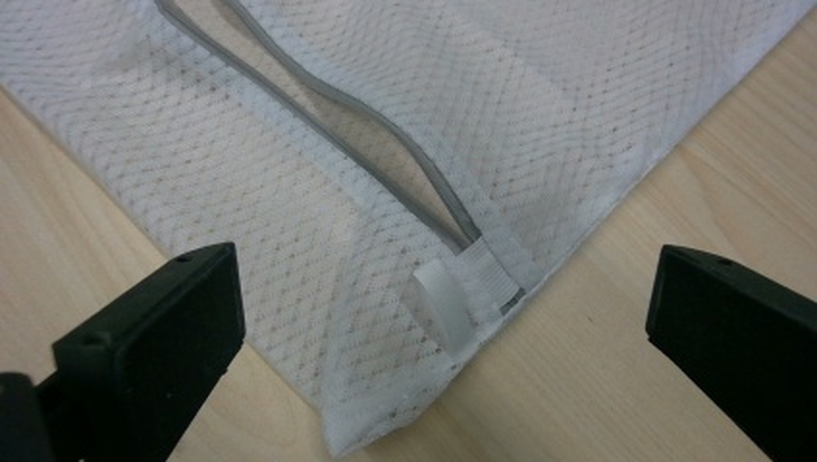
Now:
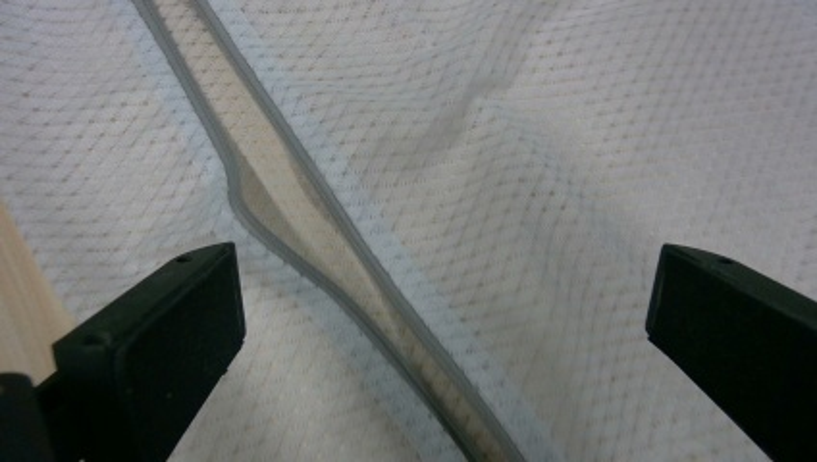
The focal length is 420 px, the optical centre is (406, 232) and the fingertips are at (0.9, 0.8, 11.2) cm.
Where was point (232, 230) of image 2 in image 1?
[162, 28]
